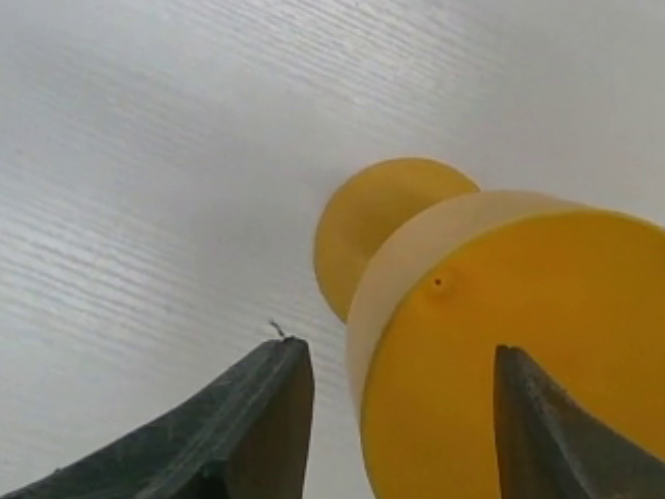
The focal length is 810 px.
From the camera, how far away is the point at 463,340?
0.16 m

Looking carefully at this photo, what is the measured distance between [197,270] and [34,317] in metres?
0.06

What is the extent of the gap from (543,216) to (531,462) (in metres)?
0.08

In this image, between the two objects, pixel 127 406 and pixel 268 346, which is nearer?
pixel 268 346

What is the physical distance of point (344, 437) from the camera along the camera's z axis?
0.34 m

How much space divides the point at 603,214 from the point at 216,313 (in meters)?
0.19

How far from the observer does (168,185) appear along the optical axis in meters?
0.31

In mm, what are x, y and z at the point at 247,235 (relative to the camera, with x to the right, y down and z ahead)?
(-32, -5, 315)

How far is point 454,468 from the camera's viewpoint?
0.539ft

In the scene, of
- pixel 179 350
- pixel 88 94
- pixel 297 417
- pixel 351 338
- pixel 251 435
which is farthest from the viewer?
pixel 179 350

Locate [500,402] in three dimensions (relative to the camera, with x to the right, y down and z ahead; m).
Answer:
(0.026, 0.024, 0.125)

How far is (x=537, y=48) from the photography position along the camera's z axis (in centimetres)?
30.8

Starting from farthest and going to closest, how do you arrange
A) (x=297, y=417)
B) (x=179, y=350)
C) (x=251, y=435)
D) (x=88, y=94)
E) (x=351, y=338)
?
(x=179, y=350) → (x=88, y=94) → (x=351, y=338) → (x=297, y=417) → (x=251, y=435)

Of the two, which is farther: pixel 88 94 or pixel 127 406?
pixel 127 406

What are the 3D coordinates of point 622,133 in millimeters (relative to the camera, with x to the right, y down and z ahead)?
(117, -47, 318)

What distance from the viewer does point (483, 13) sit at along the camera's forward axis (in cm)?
30.3

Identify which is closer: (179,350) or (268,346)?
(268,346)

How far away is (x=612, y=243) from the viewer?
157mm

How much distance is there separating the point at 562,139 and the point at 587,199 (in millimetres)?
27

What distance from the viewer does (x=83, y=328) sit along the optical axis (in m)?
0.32

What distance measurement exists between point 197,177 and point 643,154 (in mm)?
177

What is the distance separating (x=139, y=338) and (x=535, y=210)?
7.89 inches

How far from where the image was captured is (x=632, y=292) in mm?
160
